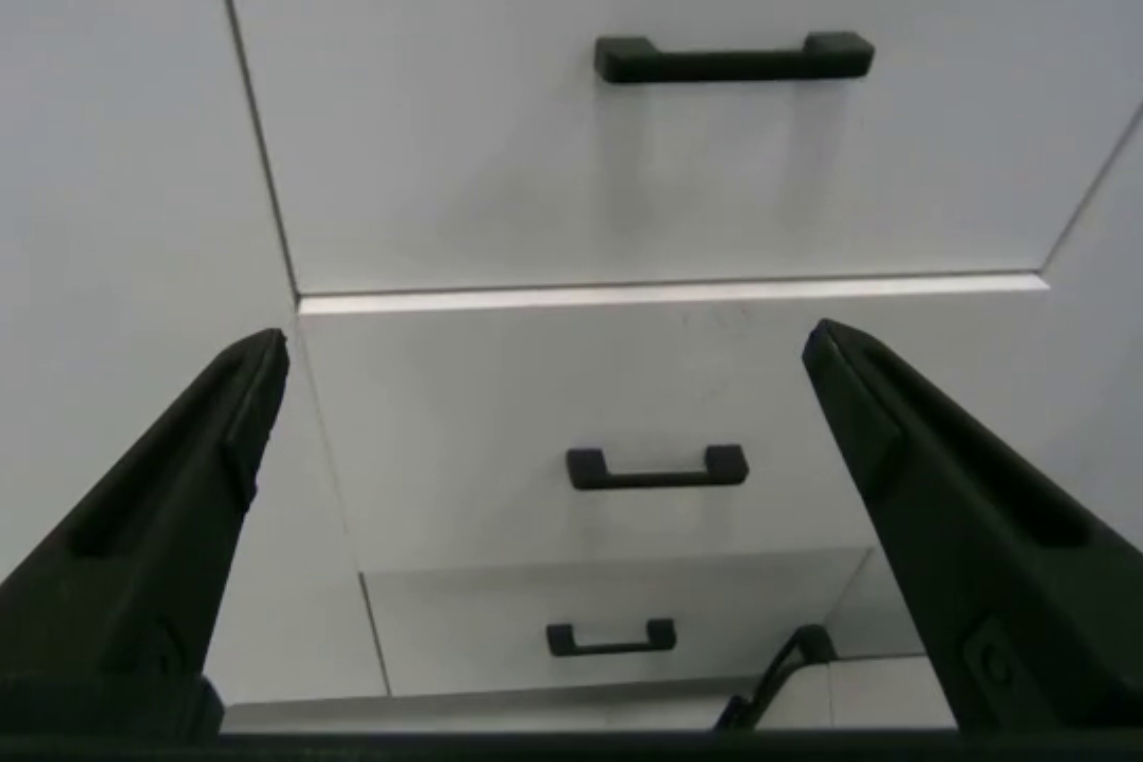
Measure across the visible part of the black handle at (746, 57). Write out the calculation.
True size ≈ 10.4 cm
Opposite edges: (595, 61), (872, 55)
Size in pixels = √((872 − 595)² + (61 − 55)²) = 277 px
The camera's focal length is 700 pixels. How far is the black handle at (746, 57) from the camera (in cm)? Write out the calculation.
Depth = focal length × true size / size in pixels = 700 × 10.4 / 277 = 26.3 cm
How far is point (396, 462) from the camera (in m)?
0.39
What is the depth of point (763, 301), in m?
0.34
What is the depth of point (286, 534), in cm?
43.0
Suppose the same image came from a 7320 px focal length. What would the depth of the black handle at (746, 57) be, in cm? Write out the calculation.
Depth = focal length × true size / size in pixels = 7320 × 10.4 / 277 = 274.8 cm
